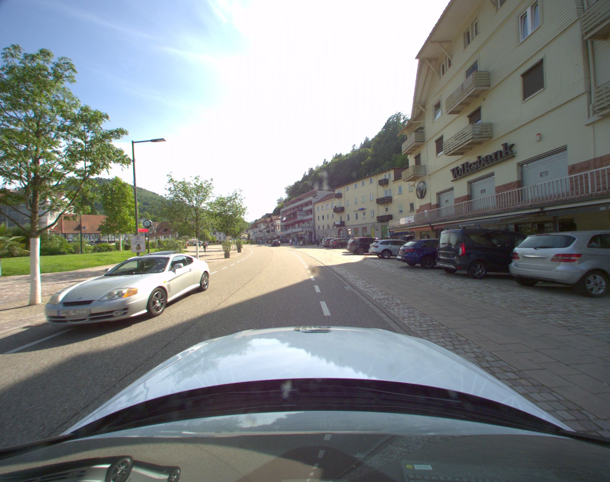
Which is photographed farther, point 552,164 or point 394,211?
point 394,211

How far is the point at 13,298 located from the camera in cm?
719

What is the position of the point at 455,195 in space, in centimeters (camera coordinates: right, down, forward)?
(1202, -358, 1880)

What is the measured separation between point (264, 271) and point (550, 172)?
1561 cm

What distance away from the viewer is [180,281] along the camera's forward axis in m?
6.03

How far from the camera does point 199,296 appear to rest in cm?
662

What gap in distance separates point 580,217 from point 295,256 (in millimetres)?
18341

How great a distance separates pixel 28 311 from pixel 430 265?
13873mm

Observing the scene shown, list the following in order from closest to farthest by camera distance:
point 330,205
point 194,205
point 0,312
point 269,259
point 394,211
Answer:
point 0,312 → point 194,205 → point 269,259 → point 394,211 → point 330,205

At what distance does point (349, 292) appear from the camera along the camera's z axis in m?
6.71

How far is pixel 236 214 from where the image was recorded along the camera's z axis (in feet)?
93.7

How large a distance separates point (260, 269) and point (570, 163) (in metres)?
15.9

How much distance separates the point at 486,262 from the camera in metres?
8.09

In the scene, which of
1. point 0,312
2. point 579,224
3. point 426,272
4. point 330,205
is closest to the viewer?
point 0,312

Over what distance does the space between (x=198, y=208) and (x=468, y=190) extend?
804 inches

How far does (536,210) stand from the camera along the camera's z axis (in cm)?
993

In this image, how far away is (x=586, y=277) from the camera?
5273mm

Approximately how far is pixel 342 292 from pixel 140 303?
4.87 meters

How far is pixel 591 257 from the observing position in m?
5.33

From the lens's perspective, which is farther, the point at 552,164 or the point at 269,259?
the point at 269,259

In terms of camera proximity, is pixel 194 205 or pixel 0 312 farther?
pixel 194 205

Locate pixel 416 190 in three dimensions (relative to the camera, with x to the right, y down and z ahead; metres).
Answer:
(11.80, -5.28, 25.07)

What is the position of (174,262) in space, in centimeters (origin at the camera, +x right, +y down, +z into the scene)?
(-402, 68, 682)
